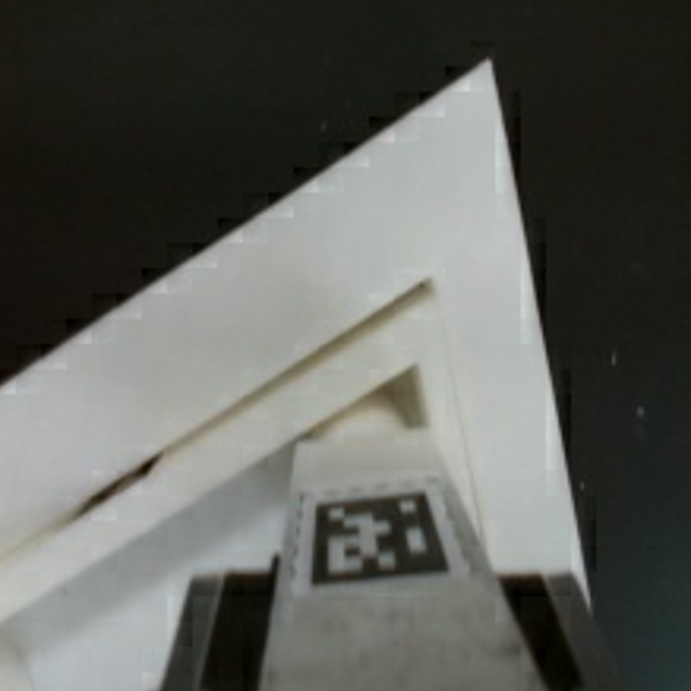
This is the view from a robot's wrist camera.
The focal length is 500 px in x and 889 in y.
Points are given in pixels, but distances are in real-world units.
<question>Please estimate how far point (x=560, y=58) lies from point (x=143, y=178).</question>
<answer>Somewhere around 114 millimeters.</answer>
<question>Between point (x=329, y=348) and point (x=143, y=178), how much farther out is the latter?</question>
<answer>Around 22 millimeters deeper.</answer>
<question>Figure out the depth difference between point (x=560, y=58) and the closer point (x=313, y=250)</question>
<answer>About 22 millimeters further away.</answer>
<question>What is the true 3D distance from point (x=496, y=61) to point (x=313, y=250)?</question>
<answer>Approximately 61 millimeters.</answer>
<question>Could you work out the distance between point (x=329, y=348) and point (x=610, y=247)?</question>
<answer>Just about 82 millimeters.</answer>
